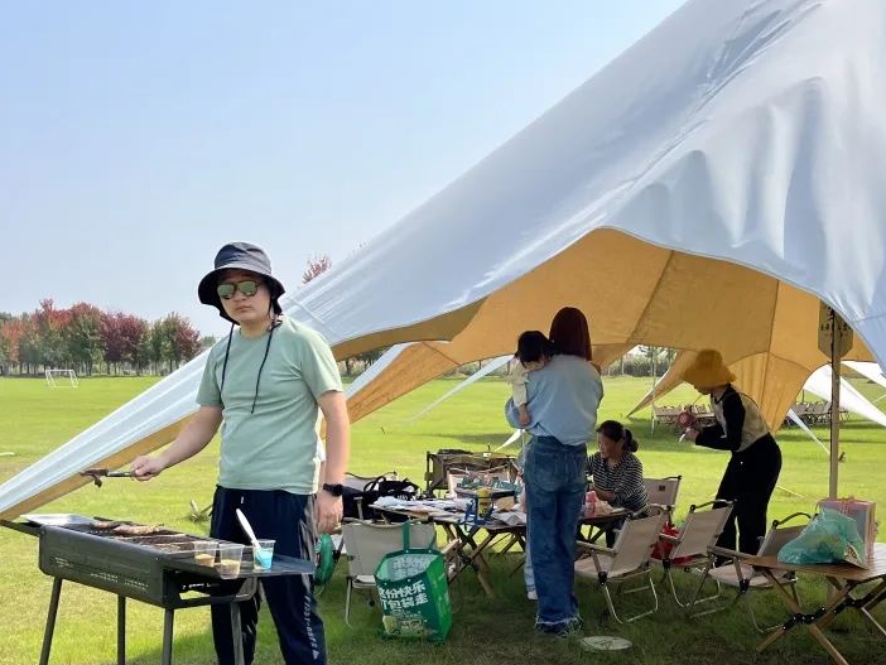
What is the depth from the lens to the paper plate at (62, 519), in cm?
346.5
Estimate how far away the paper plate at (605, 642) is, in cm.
543.0
